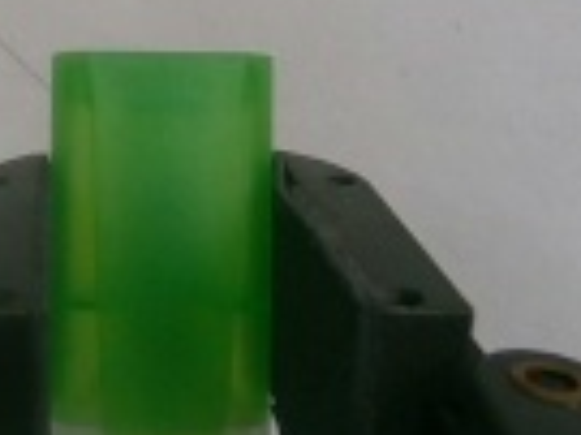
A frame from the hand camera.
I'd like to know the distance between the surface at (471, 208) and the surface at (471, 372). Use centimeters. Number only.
14.0
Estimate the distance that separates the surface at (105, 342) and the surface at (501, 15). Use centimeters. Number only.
16.7
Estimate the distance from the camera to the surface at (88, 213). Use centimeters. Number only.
8.8
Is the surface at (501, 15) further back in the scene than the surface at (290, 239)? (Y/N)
Y.
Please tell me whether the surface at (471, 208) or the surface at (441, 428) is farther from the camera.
surface at (471, 208)
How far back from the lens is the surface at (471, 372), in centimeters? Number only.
7.7
